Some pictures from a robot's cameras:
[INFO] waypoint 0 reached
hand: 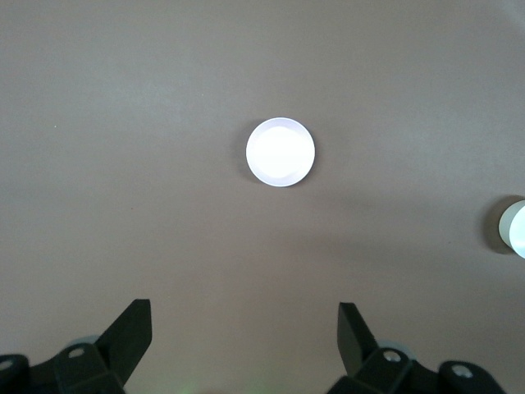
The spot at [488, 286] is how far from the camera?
63.6 centimeters.
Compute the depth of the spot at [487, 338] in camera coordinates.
65.3 centimeters.
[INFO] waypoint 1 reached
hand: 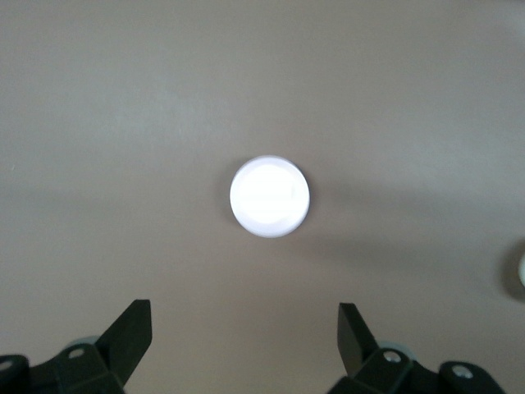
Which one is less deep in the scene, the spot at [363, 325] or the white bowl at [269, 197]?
The spot at [363, 325].
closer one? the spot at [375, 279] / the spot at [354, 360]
The spot at [354, 360].
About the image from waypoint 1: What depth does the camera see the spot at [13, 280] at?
54.8 centimeters.
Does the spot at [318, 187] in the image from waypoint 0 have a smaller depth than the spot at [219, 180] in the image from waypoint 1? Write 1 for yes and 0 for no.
0
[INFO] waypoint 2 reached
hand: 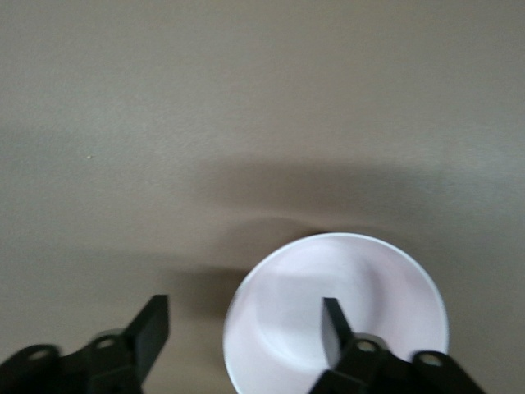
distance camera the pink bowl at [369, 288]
21.0 centimeters.
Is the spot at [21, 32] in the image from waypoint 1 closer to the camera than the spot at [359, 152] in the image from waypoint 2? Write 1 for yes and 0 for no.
0
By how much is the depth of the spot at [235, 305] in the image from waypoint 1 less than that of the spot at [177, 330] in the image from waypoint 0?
10.9 centimeters.
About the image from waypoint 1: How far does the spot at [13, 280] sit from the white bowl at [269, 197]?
46.9 centimeters.
